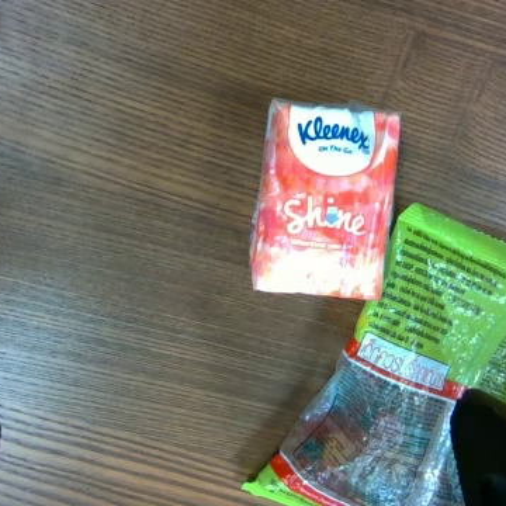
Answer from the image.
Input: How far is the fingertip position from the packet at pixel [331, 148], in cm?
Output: 11.2
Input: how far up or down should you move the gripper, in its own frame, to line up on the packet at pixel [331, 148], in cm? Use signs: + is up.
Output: 3.3
